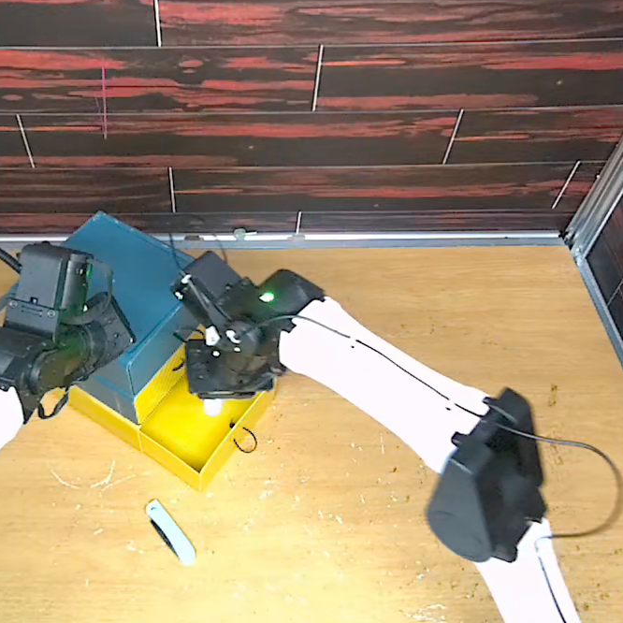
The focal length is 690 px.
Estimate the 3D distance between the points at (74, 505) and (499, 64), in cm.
85.4
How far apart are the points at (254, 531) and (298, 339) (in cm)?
39.3
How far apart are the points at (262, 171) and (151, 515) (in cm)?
58.1
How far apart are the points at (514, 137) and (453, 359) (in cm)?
36.7
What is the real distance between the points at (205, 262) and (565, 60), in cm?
64.9
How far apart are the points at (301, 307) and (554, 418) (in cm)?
58.3
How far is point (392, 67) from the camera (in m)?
0.978
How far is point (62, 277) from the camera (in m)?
0.611
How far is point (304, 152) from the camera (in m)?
1.103
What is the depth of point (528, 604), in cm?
59.6
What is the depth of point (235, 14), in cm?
92.6
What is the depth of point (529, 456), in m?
0.569
